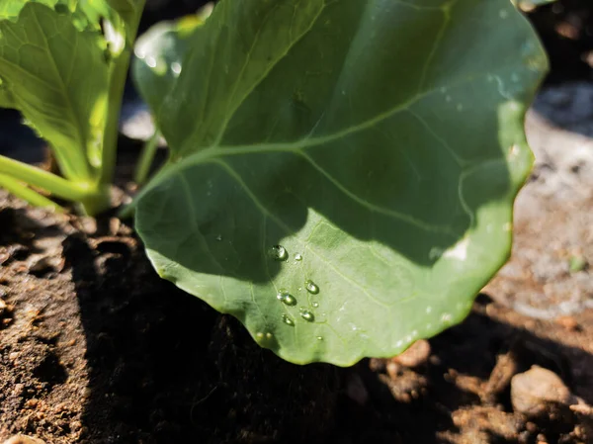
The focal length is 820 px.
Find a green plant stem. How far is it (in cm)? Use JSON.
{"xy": [113, 117], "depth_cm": 19.7}
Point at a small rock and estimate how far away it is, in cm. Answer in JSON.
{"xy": [538, 392], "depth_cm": 18.7}
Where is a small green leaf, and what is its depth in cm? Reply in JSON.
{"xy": [160, 58], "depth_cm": 21.8}
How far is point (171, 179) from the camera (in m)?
0.18
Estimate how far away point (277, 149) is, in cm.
17.0
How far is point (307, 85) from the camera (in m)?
0.17
